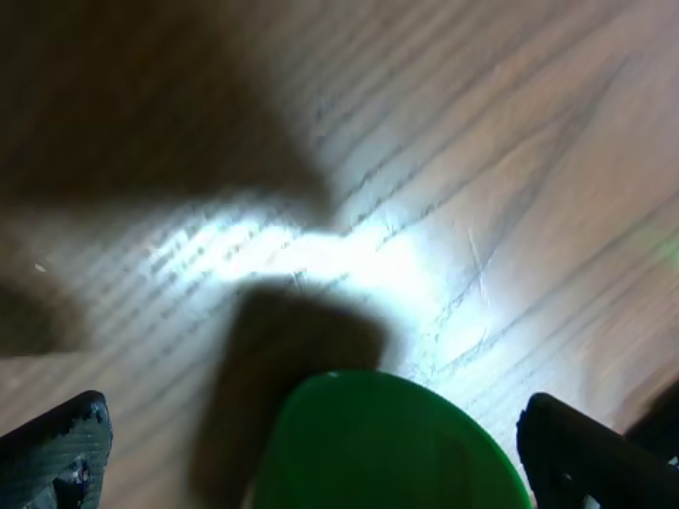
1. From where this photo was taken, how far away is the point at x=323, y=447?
4.2 inches
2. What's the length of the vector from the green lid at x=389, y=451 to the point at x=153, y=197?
3.0 inches
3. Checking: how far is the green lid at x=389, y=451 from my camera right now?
4.2 inches
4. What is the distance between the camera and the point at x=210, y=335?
4.5 inches
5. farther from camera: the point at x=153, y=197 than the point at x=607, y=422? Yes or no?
No
